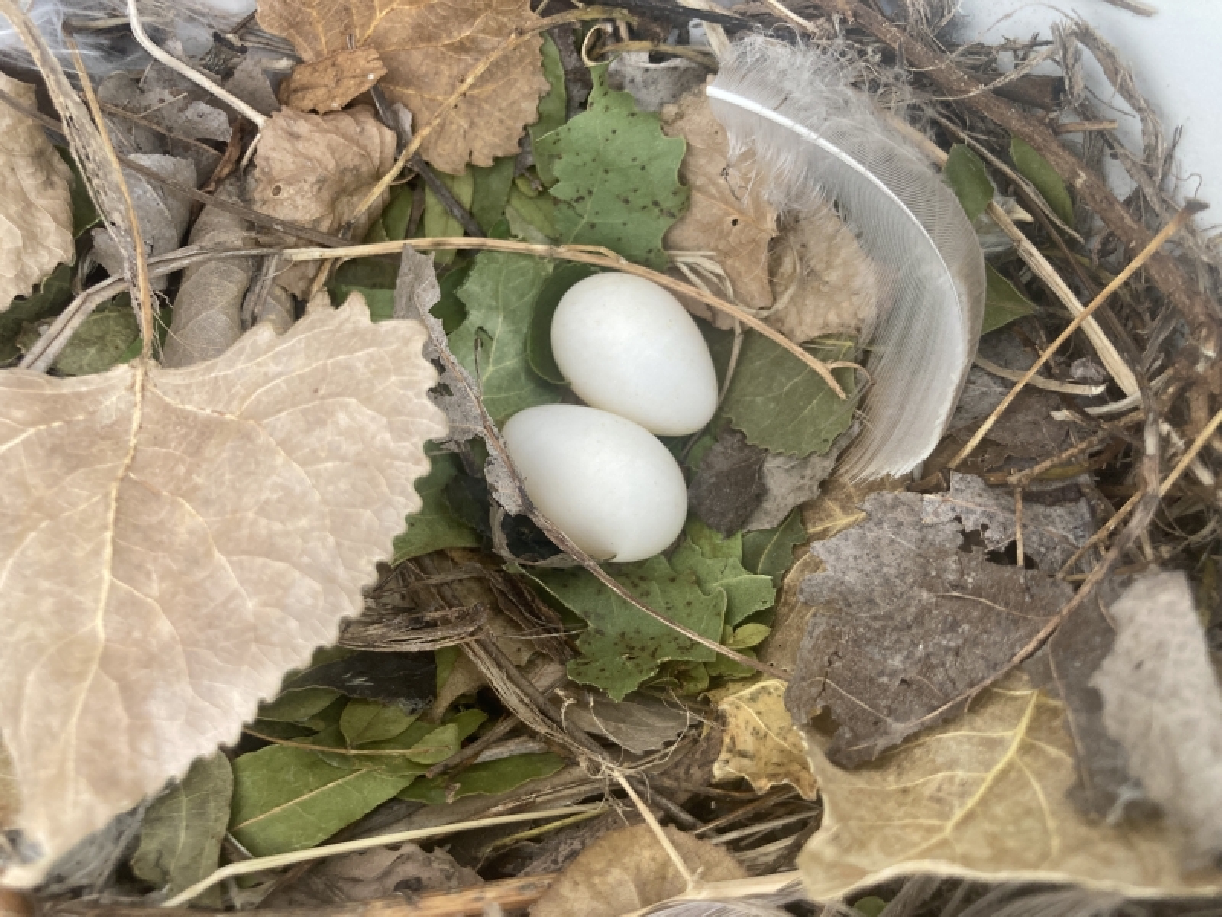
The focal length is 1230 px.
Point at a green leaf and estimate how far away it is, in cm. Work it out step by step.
Pixel: (616, 176)
Endpoints: (590, 71), (642, 263)
Size in the image = sqrt((642 - 590)**2 + (263 - 71)**2) = 199 px
Actual size ~ 2.6 cm
Depth = focal length * actual size / size in the image = 1230 * 2.6 / 199 = 16.1 cm
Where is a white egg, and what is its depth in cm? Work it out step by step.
Pixel: (599, 480)
Endpoints: (514, 416), (677, 537)
Size in the image = sqrt((677 - 514)**2 + (537 - 416)**2) = 203 px
Actual size ~ 2.4 cm
Depth = focal length * actual size / size in the image = 1230 * 2.4 / 203 = 14.5 cm
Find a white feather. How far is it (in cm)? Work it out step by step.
Pixel: (885, 225)
Endpoints: (778, 42), (949, 421)
Size in the image = sqrt((949 - 778)**2 + (421 - 42)**2) = 416 px
Actual size ~ 4.9 cm
Depth = focal length * actual size / size in the image = 1230 * 4.9 / 416 = 14.5 cm
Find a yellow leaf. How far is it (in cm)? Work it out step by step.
Pixel: (762, 742)
Endpoints: (740, 691), (804, 798)
Size in the image = sqrt((804 - 740)**2 + (798 - 691)**2) = 125 px
Actual size ~ 1.5 cm
Depth = focal length * actual size / size in the image = 1230 * 1.5 / 125 = 14.8 cm
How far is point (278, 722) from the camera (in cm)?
14.6
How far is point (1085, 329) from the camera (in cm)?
14.3
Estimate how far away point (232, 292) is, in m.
0.150
